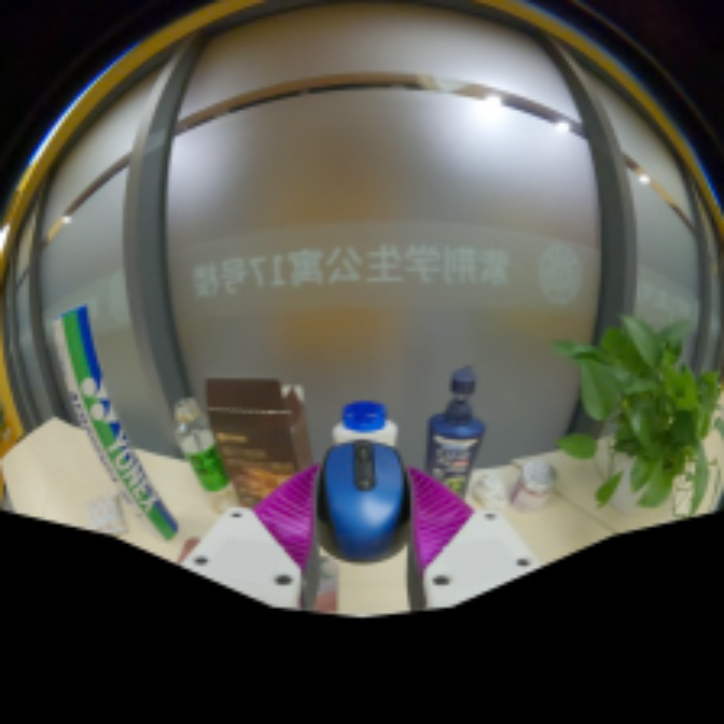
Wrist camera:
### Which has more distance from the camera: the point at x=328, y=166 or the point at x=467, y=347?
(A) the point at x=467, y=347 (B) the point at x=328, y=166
A

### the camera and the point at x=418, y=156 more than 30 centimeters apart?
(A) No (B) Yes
B

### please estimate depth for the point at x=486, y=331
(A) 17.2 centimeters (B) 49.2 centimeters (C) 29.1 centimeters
B

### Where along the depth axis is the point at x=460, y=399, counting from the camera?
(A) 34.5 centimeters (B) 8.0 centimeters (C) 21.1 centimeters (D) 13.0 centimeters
A

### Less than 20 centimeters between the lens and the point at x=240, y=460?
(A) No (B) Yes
A

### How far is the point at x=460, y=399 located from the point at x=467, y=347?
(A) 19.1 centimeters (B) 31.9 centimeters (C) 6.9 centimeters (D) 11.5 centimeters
A

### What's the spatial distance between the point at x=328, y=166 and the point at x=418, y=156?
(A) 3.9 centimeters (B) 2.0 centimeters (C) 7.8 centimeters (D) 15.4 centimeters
D

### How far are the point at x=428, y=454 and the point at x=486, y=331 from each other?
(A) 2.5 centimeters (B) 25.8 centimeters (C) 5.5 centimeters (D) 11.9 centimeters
B

